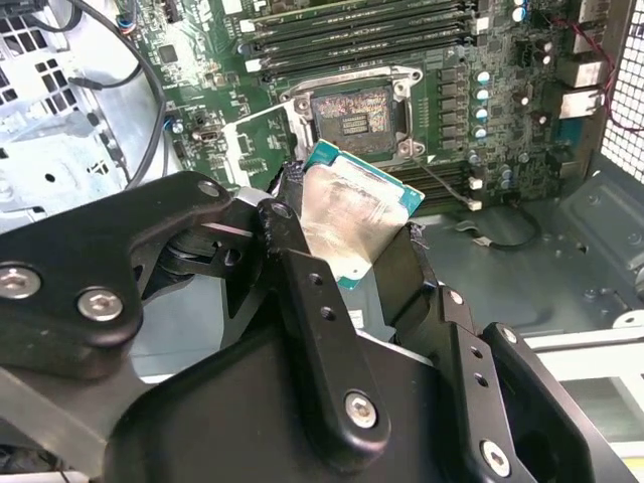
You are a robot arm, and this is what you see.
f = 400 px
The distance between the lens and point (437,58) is 27.3 centimeters.
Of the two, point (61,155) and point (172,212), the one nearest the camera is point (172,212).
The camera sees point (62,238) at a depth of 6.7 centimeters.
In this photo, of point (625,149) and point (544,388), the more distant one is point (625,149).
